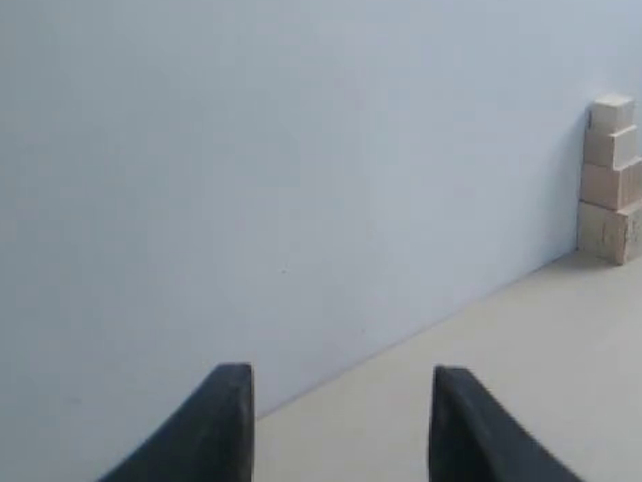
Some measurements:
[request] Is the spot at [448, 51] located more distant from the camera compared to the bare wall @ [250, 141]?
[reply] yes
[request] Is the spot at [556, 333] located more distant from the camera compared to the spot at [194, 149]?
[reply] yes
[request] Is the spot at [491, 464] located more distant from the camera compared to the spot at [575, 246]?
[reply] no
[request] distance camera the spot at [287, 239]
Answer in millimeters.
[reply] about 686 millimeters
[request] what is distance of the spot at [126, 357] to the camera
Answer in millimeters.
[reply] about 622 millimeters
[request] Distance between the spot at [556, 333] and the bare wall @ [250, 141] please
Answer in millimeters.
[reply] about 466 millimeters
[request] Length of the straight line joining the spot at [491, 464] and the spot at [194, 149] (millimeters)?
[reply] about 533 millimeters
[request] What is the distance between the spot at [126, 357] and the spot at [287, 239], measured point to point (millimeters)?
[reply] about 190 millimeters
